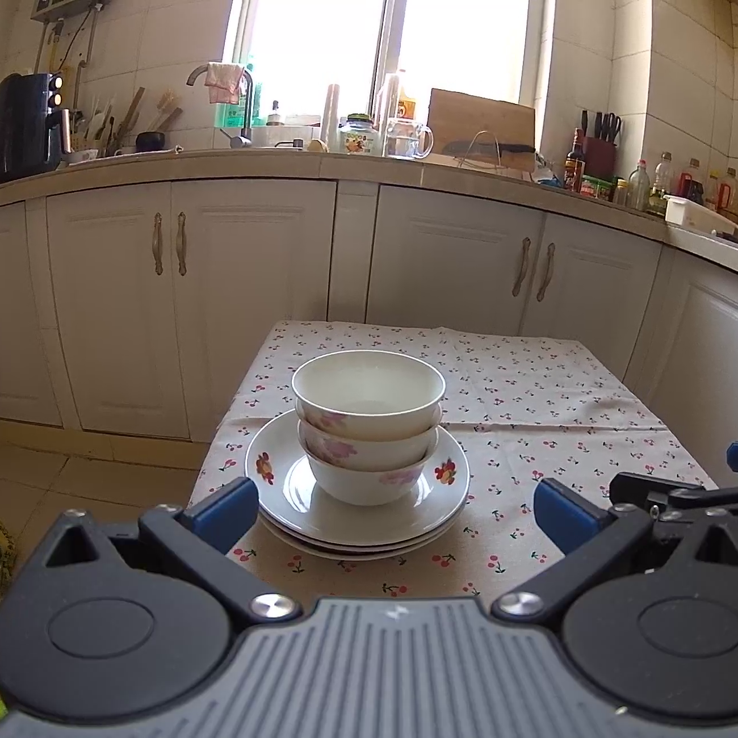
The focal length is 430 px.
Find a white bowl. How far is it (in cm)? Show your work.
Position in the image: (361, 395)
Endpoints: (296, 395), (442, 395)
Span in the image = 442 - 296 = 146 px
Physical span ≈ 10.5 cm
Depth = focal length · physical span / span in the image = 430 · 10.5 / 146 = 30.9 cm
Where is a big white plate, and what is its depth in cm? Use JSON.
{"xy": [276, 462], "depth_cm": 34.5}
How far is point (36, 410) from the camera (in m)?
0.94
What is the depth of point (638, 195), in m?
1.05
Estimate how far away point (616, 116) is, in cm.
108.9
